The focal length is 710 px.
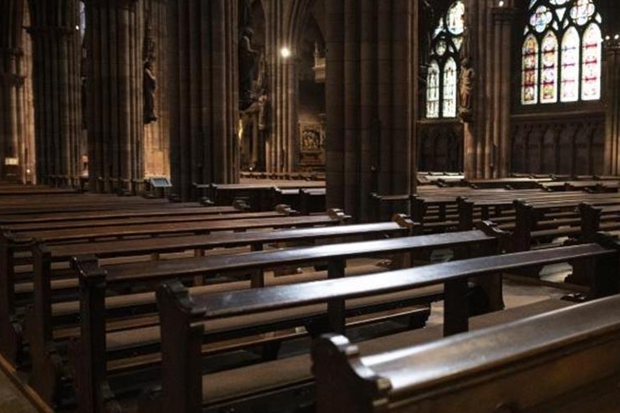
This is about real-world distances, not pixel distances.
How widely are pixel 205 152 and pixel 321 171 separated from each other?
1671cm

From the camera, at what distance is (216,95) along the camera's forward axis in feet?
50.7

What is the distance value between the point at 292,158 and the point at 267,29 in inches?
235

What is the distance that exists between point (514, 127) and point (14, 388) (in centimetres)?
2955

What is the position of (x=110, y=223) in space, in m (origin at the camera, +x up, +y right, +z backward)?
(-0.17, -1.96, -7.04)

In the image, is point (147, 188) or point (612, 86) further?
point (612, 86)

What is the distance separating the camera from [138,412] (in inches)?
131

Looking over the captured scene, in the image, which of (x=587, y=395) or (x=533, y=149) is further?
(x=533, y=149)

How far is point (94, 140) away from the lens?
20.0 m

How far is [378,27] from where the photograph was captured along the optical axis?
1043cm

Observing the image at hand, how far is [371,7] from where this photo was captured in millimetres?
10459

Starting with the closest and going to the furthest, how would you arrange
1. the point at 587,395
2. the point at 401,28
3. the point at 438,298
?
1. the point at 587,395
2. the point at 438,298
3. the point at 401,28

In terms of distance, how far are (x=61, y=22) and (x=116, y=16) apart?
5.43 metres

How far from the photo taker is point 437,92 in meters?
35.5

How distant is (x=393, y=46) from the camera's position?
1044 centimetres

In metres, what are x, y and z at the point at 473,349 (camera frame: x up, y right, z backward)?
(-0.44, 0.51, -2.17)

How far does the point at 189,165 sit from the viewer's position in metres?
15.7

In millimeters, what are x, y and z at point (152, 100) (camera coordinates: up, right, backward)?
(3212, -4753, -21616)

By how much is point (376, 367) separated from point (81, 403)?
8.01 feet

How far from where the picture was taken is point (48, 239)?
5781mm

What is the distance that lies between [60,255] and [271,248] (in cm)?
459

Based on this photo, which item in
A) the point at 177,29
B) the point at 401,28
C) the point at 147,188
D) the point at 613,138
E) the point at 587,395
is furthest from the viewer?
the point at 613,138

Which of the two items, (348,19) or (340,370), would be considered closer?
(340,370)
